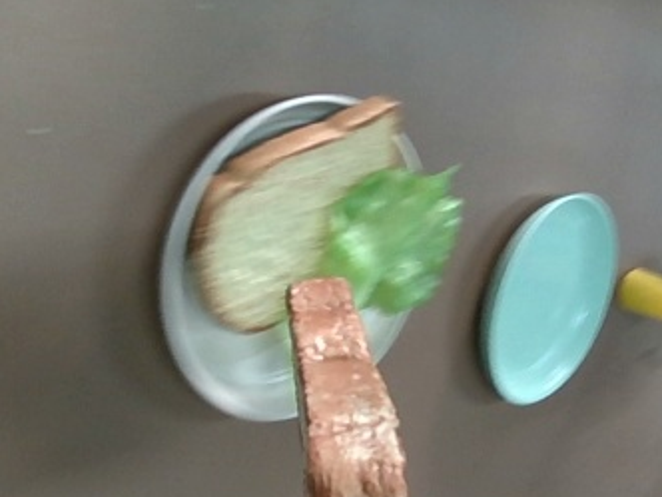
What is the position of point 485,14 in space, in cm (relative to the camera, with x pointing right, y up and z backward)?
(11.3, 16.7, -57.1)

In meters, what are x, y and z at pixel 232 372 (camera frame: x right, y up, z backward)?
(-0.059, -0.076, -0.475)

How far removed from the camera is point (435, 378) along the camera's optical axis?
2.100 feet

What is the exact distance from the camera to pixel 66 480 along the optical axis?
16.71 inches

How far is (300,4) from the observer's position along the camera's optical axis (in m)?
0.459

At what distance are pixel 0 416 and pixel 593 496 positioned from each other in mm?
795

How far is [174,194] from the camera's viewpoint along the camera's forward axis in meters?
0.432

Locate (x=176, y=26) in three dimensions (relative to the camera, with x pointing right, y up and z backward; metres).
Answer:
(-0.075, 0.109, -0.411)

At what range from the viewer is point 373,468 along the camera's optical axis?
0.121 metres

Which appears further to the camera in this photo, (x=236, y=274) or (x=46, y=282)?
(x=236, y=274)

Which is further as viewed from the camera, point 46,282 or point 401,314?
point 401,314

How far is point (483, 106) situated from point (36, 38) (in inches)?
13.18

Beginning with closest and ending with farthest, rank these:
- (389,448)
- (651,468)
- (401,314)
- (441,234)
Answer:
(389,448) → (441,234) → (401,314) → (651,468)

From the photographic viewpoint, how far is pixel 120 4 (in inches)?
15.31

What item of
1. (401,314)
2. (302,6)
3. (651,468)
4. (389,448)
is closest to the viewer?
(389,448)

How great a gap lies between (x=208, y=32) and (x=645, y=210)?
59.3 cm

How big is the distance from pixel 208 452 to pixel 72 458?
0.091m

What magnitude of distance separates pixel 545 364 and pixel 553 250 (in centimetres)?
11.6

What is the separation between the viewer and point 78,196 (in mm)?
396

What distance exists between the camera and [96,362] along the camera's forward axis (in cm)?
42.3

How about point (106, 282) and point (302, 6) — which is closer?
point (106, 282)

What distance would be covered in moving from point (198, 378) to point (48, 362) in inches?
3.20

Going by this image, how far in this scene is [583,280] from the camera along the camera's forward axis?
75.2cm
